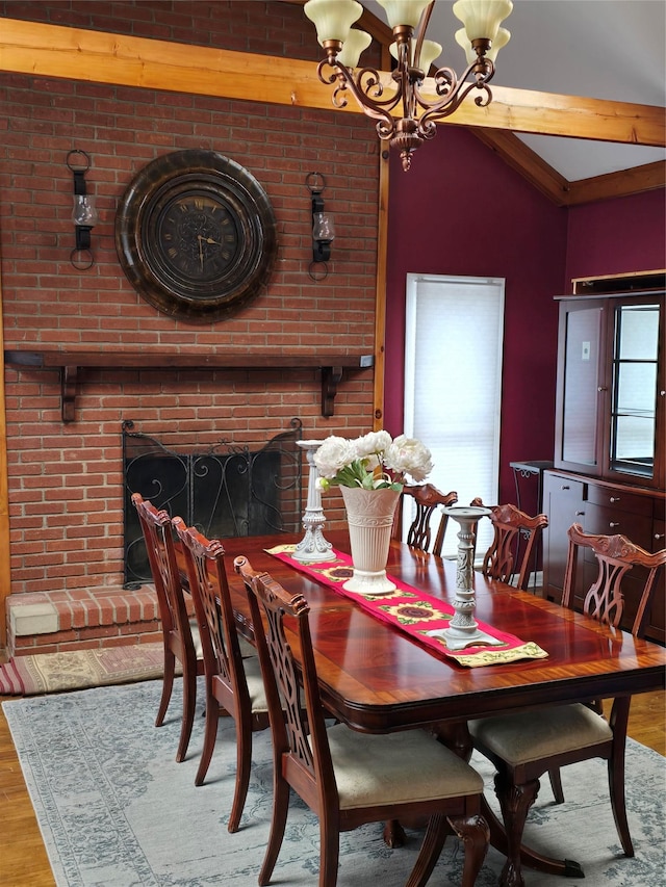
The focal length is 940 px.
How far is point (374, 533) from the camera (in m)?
3.15
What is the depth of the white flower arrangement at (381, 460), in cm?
306.1
